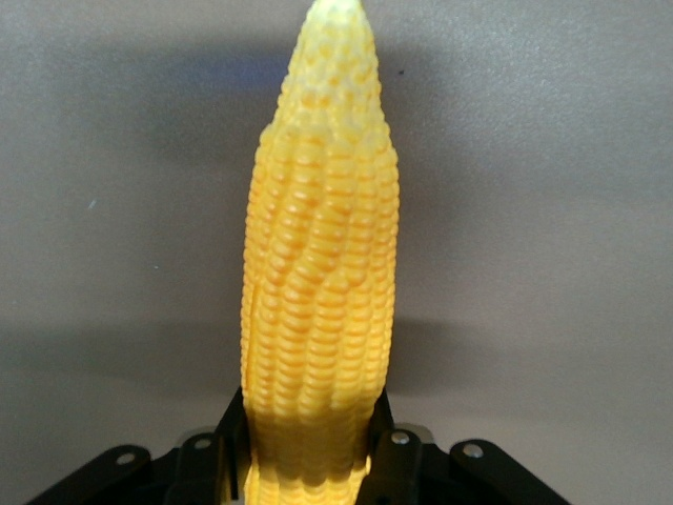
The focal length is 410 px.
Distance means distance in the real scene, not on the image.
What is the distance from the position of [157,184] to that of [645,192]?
15.9cm

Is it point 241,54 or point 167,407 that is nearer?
point 241,54

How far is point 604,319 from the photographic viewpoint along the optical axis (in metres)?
0.143

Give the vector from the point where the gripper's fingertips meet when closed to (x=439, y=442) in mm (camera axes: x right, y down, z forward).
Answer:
(53, 20, 7)

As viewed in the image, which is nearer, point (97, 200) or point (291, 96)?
point (291, 96)

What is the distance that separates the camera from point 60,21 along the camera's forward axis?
0.123 m

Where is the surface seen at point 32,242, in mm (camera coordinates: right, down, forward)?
(-116, -4, 152)

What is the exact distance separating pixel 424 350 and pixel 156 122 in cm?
12.4

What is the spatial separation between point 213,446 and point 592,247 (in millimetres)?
133

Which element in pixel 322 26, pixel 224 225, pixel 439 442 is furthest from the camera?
pixel 439 442

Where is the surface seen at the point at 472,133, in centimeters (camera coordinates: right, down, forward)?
(4.1, -3.7, 12.4)

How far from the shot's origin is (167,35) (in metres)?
0.121

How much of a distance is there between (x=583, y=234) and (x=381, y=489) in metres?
0.102

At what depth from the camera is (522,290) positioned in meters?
0.142

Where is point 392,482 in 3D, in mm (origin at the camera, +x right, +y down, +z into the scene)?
(12, 51, 89)

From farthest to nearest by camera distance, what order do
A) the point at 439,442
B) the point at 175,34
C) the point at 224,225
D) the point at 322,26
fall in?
the point at 439,442 → the point at 224,225 → the point at 175,34 → the point at 322,26

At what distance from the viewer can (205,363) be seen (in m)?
0.166

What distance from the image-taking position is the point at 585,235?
0.133m

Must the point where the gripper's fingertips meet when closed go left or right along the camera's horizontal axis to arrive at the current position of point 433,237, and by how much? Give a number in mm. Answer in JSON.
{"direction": "right", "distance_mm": 43}

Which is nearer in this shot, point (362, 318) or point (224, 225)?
point (362, 318)

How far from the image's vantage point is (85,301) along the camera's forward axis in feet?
0.525

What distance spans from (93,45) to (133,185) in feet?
0.144

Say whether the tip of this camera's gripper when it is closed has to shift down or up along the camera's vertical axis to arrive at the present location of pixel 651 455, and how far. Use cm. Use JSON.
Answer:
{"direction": "down", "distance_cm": 2.2}

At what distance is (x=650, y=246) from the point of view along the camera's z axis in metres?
0.132

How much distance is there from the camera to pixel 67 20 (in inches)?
4.82

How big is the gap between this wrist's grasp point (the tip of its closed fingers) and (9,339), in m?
0.131

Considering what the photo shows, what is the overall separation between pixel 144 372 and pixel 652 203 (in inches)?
7.79
